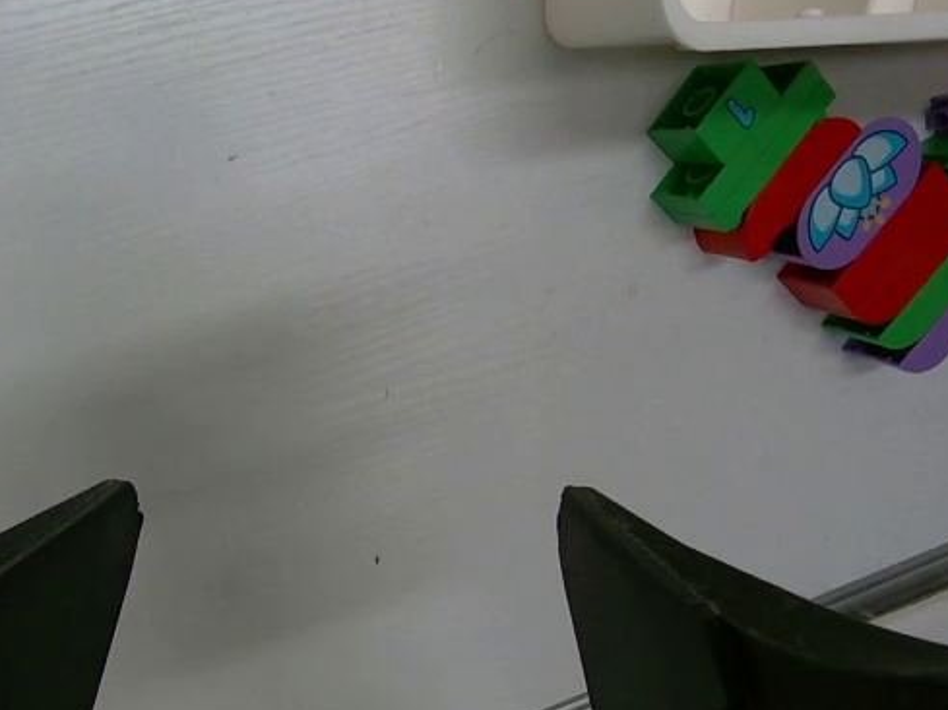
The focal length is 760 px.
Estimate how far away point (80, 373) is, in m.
0.276
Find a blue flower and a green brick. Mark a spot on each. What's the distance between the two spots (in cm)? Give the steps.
Blue flower: pixel (865, 175), depth ≈ 29.4 cm
Green brick: pixel (698, 129), depth ≈ 27.2 cm
Offset in the image plane ≈ 7.6 cm
Depth offset = 29.4 - 27.2 = 2.2 cm
Total distance = sqrt(offset in the image plane^2 + depth offset^2) = sqrt(7.6^2 + 2.2^2) = 7.9 cm
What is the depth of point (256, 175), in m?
0.268
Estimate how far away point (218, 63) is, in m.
0.253
